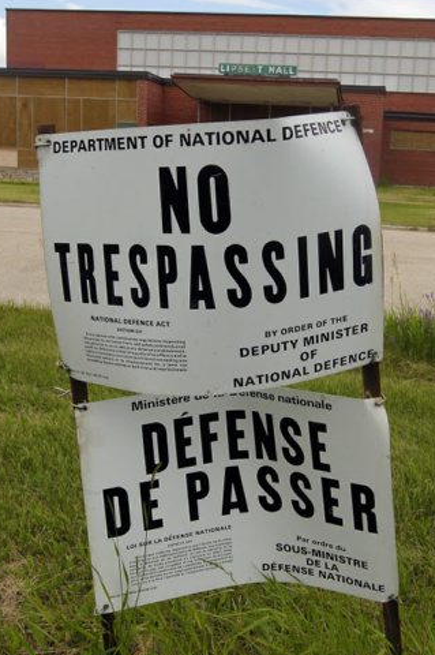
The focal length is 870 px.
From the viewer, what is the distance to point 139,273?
2057 millimetres

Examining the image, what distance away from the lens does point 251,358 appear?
6.68ft

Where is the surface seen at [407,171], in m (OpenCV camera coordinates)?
(9.87, -8.13, 45.29)

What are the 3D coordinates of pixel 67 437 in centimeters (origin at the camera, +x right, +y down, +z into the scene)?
(-71, 52, 417)

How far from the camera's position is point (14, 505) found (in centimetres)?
341

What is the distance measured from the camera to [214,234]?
2002 mm

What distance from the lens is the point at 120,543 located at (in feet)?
7.32

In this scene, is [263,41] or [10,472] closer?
[10,472]

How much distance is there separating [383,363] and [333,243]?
14.7 ft

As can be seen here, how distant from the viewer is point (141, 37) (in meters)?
60.0

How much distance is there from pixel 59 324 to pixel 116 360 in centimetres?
19

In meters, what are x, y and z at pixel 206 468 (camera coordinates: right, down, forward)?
(-0.03, 0.36, 2.26)

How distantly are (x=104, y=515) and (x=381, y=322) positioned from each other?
0.85m

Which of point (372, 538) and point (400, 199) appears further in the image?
point (400, 199)

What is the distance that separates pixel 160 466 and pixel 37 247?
11.1 meters

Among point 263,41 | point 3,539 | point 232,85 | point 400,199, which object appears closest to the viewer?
point 3,539

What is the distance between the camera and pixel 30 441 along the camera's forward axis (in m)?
4.10

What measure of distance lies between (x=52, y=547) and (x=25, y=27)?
63.0 metres

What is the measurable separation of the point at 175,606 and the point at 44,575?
53cm

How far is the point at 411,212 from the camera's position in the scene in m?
25.2

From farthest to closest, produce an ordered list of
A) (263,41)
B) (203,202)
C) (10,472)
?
(263,41), (10,472), (203,202)

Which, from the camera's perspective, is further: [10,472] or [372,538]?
[10,472]

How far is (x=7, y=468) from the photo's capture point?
12.4ft
